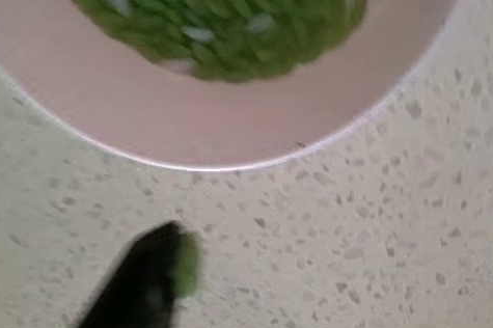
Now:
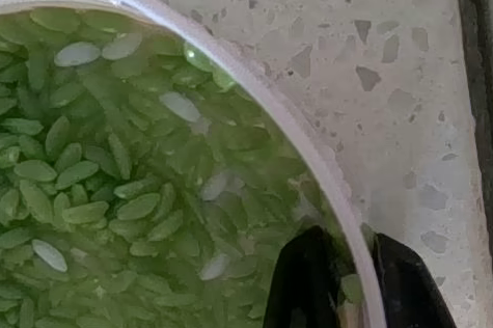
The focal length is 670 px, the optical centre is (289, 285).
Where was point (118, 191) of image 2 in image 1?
out of view
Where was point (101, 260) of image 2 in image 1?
out of view
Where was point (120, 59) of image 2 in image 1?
out of view
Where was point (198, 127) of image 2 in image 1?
out of view
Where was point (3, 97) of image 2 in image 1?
out of view
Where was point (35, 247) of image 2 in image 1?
out of view
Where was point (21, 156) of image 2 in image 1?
out of view
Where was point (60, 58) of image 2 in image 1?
out of view
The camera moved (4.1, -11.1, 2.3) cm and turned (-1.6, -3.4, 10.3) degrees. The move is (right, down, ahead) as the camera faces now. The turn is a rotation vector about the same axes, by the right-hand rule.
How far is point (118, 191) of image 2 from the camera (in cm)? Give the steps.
Match in image 1: out of view, so can't triangulate
Depth ≈ 14.7 cm
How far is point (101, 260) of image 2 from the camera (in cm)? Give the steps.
Match in image 1: out of view, so can't triangulate
Depth ≈ 15.4 cm
